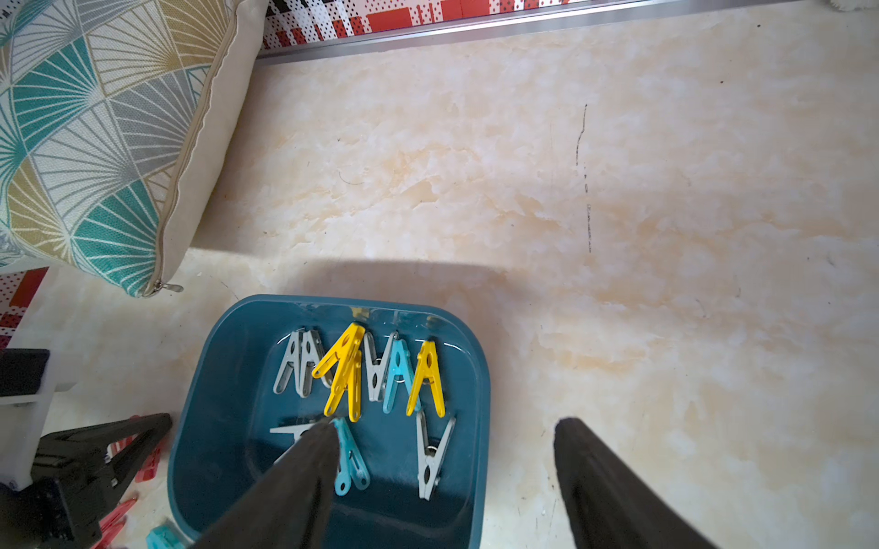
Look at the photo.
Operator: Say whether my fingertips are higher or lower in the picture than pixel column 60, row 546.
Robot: Higher.
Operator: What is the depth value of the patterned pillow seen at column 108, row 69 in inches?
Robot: 11.3 inches.
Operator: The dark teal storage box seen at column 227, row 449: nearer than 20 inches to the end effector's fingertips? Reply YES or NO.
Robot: YES.
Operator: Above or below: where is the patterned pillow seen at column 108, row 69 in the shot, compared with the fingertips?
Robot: Above.
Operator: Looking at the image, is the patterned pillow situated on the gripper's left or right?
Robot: Left.
